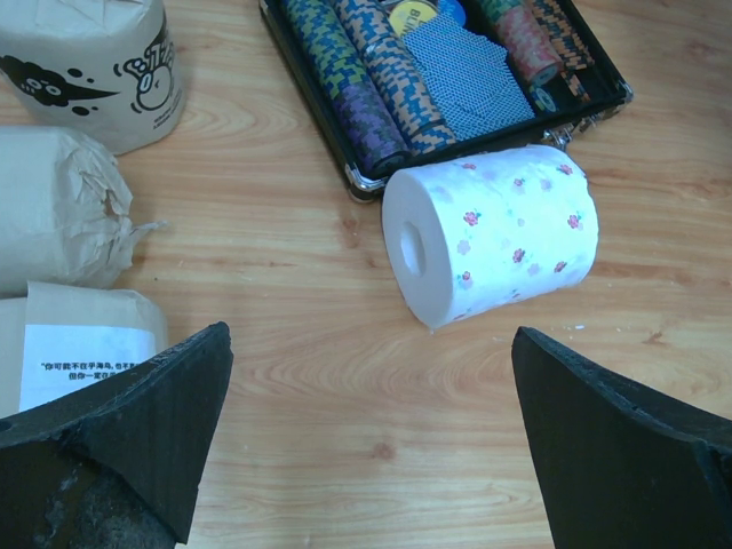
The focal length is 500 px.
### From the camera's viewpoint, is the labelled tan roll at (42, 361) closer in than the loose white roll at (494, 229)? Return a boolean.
true

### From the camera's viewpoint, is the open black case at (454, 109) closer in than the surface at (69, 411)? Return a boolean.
false

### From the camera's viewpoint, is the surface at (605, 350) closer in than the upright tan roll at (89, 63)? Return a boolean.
false

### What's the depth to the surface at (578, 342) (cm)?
40.8 centimeters

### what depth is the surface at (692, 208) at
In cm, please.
48.5 centimeters

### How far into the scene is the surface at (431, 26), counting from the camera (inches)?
17.6 inches

